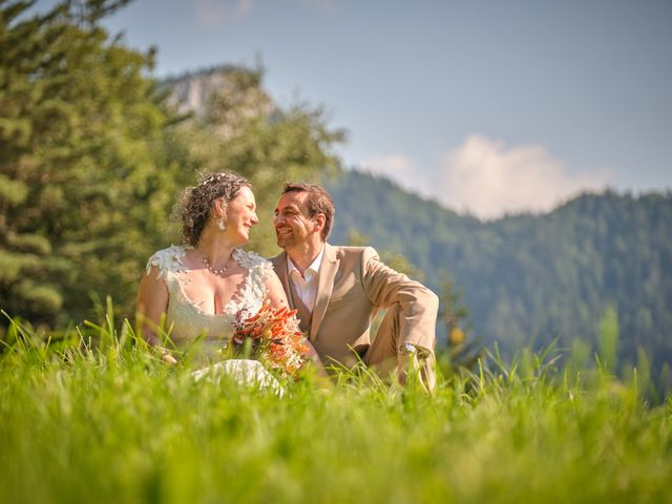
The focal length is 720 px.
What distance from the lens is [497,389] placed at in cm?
273

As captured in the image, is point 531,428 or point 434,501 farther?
point 531,428

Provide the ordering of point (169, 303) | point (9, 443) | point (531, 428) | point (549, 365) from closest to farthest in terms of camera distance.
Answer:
1. point (9, 443)
2. point (531, 428)
3. point (549, 365)
4. point (169, 303)

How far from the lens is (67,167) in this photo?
2255 cm

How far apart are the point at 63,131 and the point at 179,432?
22213 mm

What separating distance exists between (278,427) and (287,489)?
0.59 m

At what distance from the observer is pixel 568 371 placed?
8.57ft

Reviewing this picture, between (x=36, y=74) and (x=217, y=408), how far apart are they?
2321 cm

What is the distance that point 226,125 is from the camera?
104 feet

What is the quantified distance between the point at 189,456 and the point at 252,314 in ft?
9.06

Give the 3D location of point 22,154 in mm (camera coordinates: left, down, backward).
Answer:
(9014, -2793, -20594)

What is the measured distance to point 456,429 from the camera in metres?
1.83

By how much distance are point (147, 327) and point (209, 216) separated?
0.81 metres

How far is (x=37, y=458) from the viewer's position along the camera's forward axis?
61.3 inches

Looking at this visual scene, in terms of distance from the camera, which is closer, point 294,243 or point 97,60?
point 294,243

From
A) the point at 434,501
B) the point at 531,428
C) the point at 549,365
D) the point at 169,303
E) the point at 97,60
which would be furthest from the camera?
the point at 97,60

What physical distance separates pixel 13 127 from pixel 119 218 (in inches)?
257

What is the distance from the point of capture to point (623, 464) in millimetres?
1742

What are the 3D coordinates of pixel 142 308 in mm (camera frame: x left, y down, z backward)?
(1168, 339, -4316)

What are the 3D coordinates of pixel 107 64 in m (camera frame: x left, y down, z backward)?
(9.30, -7.64, -29.17)

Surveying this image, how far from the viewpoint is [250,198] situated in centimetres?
461

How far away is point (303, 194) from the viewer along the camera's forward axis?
497 centimetres
